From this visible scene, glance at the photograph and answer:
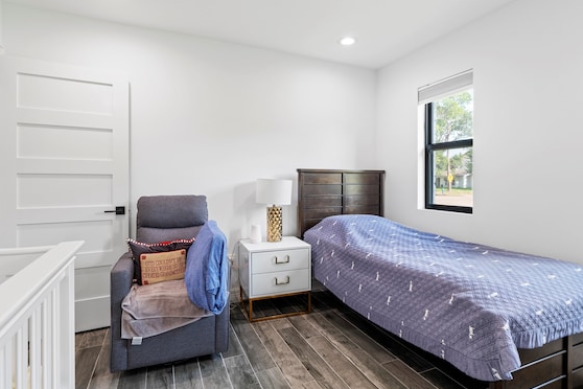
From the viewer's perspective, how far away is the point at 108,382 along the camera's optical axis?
1.84 metres

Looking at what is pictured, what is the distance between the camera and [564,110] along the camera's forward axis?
2.03 m

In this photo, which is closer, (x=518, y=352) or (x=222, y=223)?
(x=518, y=352)

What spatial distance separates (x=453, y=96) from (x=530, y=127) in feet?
2.79

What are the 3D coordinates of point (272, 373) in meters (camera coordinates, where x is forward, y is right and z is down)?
(1.91, -0.12, 1.10)

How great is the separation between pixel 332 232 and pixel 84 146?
2.21 meters

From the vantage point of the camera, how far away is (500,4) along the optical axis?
234cm

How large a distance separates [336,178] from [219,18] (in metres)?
1.85

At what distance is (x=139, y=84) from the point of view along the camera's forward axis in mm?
2686

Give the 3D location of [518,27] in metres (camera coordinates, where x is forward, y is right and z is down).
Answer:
(2.26, 1.67, -1.22)

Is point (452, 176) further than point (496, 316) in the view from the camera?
Yes

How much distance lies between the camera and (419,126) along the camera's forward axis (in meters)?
3.17

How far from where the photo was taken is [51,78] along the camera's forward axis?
237 cm

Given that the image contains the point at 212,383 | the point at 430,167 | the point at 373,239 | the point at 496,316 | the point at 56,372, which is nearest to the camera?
the point at 56,372

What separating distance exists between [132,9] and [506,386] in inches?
132

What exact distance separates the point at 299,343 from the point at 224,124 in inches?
79.4

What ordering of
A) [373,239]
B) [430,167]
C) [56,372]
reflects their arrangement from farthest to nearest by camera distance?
[430,167], [373,239], [56,372]

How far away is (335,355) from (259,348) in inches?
21.0

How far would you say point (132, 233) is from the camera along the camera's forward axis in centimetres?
268

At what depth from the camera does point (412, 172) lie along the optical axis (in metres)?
3.24

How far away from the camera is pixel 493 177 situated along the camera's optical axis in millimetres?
2472

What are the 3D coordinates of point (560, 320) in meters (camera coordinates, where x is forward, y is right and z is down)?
(1.46, 1.26, 0.59)

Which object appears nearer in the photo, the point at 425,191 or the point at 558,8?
the point at 558,8
